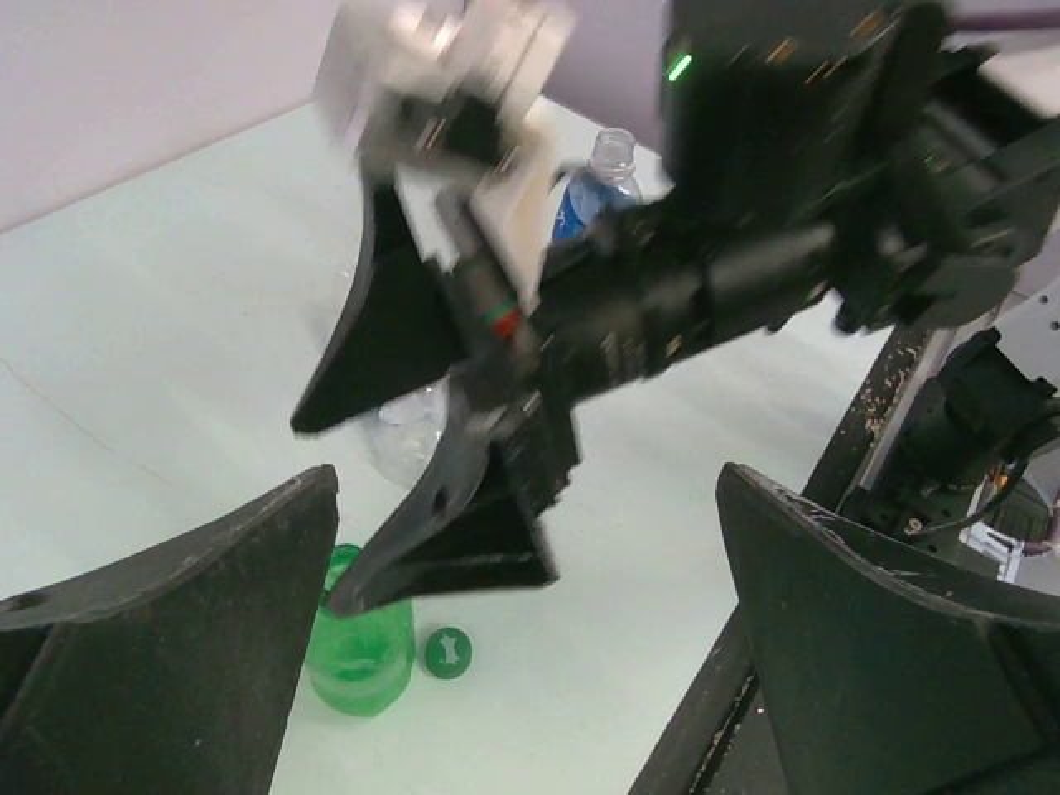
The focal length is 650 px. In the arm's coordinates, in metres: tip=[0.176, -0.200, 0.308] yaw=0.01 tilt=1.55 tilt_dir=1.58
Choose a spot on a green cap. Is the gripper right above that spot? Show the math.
Green cap: pixel (448, 650)
Where the gripper would land: (474, 744)
Error right in the image ≈ -0.019 m
Error up in the image ≈ 0.052 m
Image right, in the arm's axes = (cos(yaw), sin(yaw)) = (cos(0.01), sin(0.01)) = (1.000, 0.010)
Image up, in the arm's axes = (-sin(yaw), cos(yaw)) = (-0.010, 1.000)
Move = error right × image right + error up × image up = -0.019 × (1.000, 0.010) + 0.052 × (-0.010, 1.000) = (-0.020, 0.052) m
Target = tip + move = (0.176, -0.200) + (-0.020, 0.052) = (0.156, -0.148) m
Length of the move = √((-0.020)² + 0.052²) = 0.056 m
Lined up (within 0.02 m)? 0.056 ≥ 0.02, so no
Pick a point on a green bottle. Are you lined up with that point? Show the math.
Green bottle: pixel (358, 658)
Where the gripper would land: (474, 744)
Error right in the image ≈ -0.060 m
Error up in the image ≈ 0.016 m
Image right, in the arm's axes = (cos(yaw), sin(yaw)) = (cos(0.01), sin(0.01)) = (1.000, 0.010)
Image up, in the arm's axes = (-sin(yaw), cos(yaw)) = (-0.010, 1.000)
Move = error right × image right + error up × image up = -0.060 × (1.000, 0.010) + 0.016 × (-0.010, 1.000) = (-0.060, 0.015) m
Target = tip + move = (0.176, -0.200) + (-0.060, 0.015) = (0.116, -0.185) m
Length of the move = √((-0.060)² + 0.015²) = 0.062 m
Lined up (within 0.02 m)? 0.062 ≥ 0.02, so no
